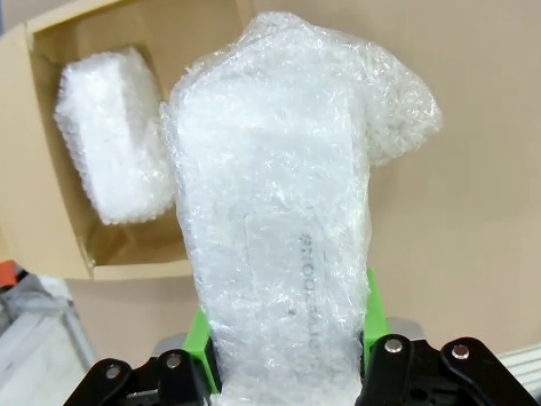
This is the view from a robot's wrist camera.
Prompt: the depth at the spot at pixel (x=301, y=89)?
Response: Around 100 mm.

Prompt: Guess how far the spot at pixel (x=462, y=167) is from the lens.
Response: Around 382 mm.

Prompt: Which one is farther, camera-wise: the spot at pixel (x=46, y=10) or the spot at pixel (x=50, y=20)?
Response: The spot at pixel (x=46, y=10).

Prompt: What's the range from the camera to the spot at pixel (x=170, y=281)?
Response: Around 459 mm.

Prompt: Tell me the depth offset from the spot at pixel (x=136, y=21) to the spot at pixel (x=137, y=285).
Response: Around 107 mm.

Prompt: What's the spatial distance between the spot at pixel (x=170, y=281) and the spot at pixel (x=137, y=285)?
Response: Around 44 mm.

